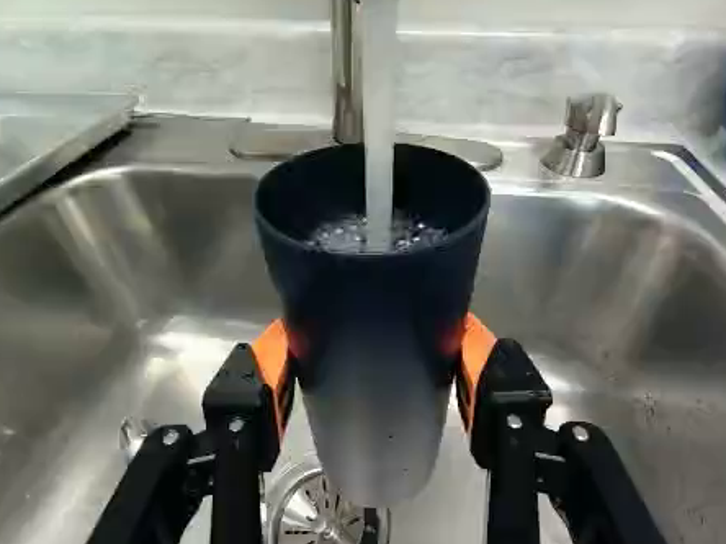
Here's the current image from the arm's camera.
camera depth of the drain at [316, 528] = 34.4 centimeters
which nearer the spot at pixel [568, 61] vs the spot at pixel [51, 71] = The spot at pixel [568, 61]
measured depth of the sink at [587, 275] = 34.4 centimeters
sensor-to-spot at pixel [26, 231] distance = 32.5 centimeters
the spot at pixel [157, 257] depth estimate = 41.9 centimeters
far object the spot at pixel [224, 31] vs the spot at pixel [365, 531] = The spot at pixel [224, 31]
